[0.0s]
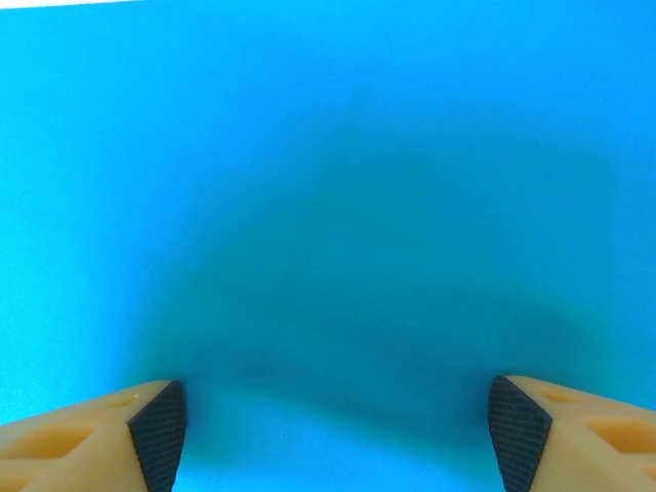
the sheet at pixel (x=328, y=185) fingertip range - 4.9 centimeters
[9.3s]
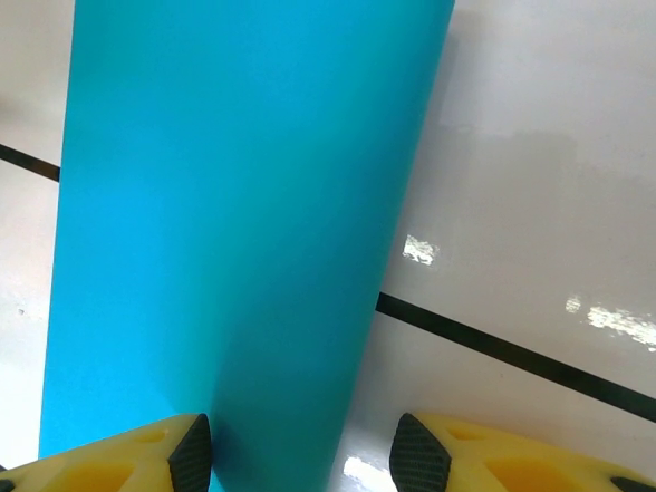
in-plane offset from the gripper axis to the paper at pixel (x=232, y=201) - left by 1.6 centimeters, up by 4.5 centimeters
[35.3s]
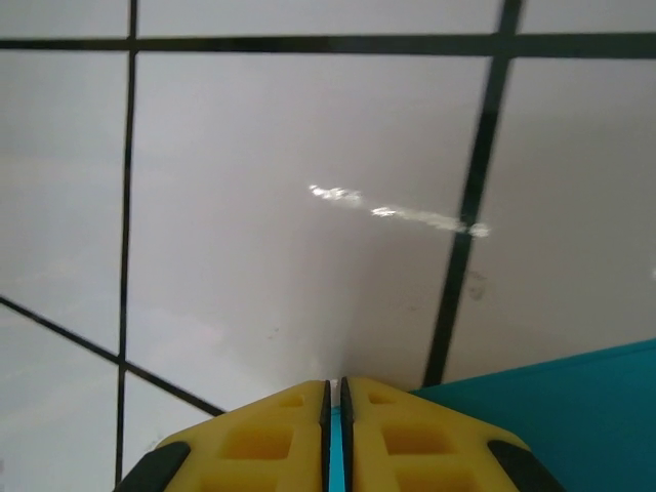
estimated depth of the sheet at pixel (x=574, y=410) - 7.4 centimeters
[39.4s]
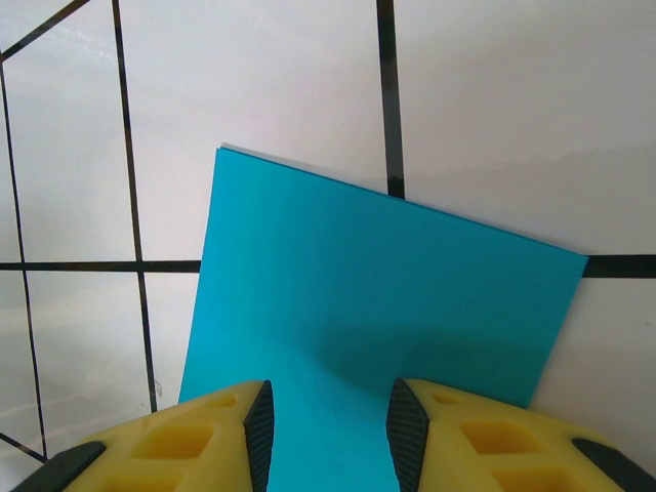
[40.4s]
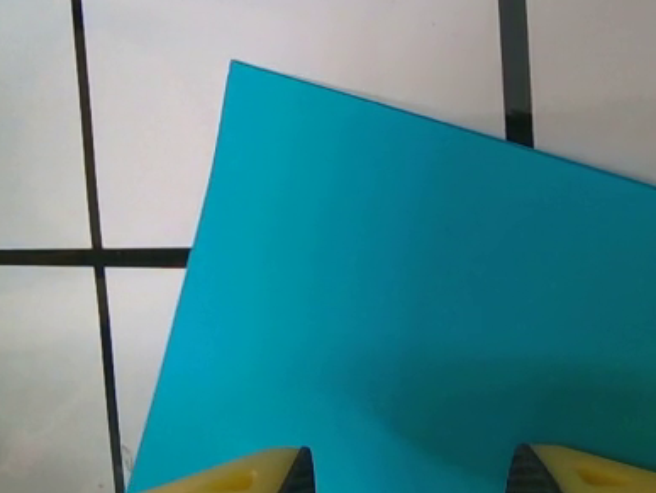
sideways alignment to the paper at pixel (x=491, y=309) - right by 1.0 centimeters
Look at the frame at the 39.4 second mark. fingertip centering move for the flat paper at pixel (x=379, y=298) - right by 1.0 centimeters, up by 2.1 centimeters
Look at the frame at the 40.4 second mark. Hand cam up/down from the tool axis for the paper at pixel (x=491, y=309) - up
